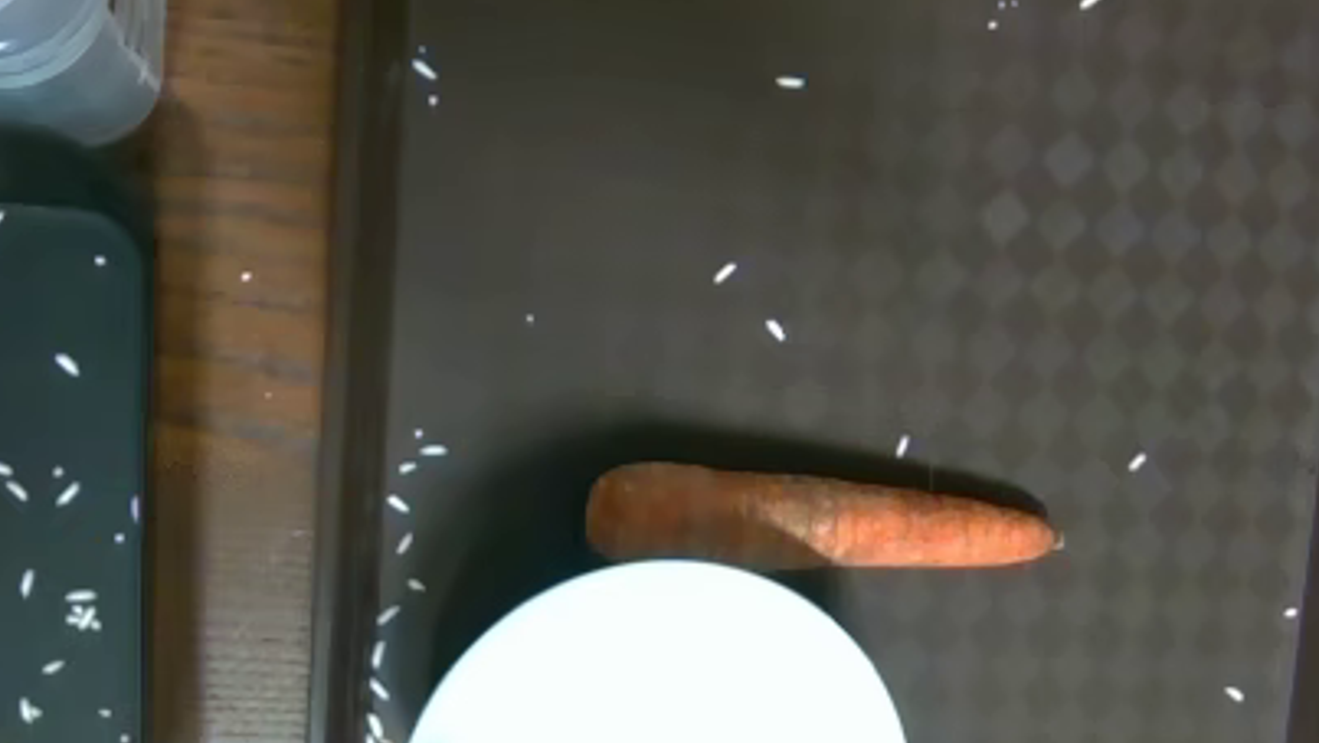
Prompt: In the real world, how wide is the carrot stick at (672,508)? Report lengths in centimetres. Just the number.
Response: 2.3

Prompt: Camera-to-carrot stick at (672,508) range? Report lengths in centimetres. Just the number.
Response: 27.5

